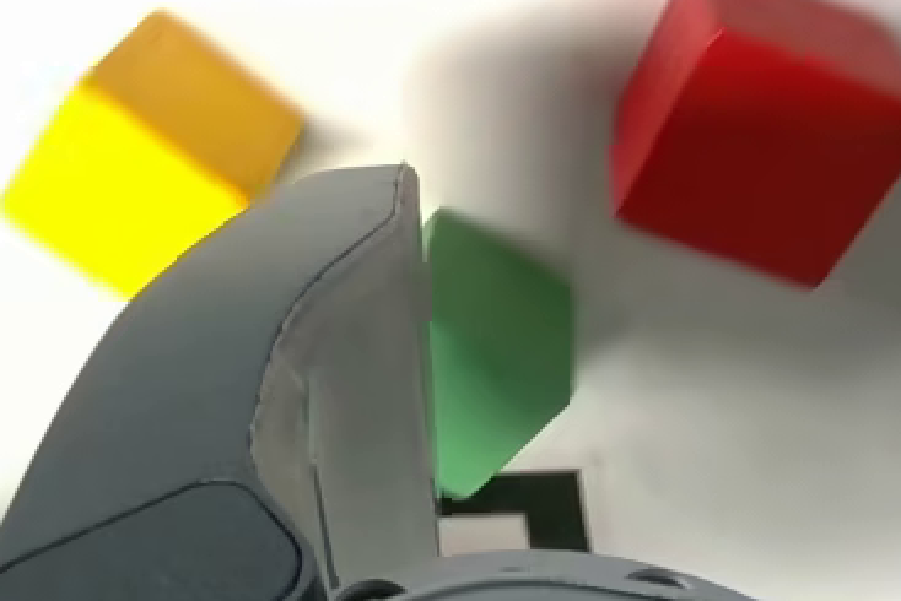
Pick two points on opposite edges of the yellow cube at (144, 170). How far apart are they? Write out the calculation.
Actual size ≈ 5.5 cm
Edge pixels: (73, 262), (232, 59)
Size in the image = sqrt((232 - 73)^2 + (262 - 59)^2) = 258 px
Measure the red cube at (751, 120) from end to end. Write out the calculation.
Actual size ≈ 5.1 cm
Edge pixels: (633, 75), (894, 176)
Size in the image = sqrt((894 - 633)^2 + (176 - 75)^2) = 280 px
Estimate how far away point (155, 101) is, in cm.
18.4
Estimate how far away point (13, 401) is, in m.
0.28
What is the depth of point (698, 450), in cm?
25.3
